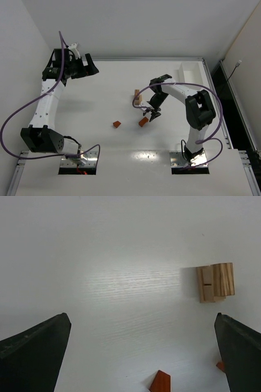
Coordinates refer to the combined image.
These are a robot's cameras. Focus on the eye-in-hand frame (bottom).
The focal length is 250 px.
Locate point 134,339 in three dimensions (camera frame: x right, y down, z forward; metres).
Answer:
(0.008, 0.082, 0.453)

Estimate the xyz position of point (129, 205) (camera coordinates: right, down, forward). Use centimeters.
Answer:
(-0.2, -16.3, 44.6)

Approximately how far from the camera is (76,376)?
16.64 inches

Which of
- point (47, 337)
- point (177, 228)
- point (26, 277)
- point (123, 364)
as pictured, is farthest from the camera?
point (177, 228)

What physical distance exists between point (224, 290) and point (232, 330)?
1.108ft

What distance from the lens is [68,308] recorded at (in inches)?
16.40

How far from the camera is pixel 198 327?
49.4 centimetres

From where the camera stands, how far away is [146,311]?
459mm

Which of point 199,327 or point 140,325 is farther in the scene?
point 199,327

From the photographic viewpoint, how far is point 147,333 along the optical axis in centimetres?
46.0

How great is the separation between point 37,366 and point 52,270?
0.32 meters

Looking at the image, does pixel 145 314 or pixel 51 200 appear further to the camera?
pixel 145 314

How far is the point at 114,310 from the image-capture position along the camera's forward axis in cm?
44.1

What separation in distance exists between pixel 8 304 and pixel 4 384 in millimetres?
333

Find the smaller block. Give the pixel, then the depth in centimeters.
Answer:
(161, 387), 44.6 centimeters

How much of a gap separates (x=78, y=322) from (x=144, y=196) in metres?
0.26

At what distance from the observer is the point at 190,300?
48.7cm

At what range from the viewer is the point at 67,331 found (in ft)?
0.50
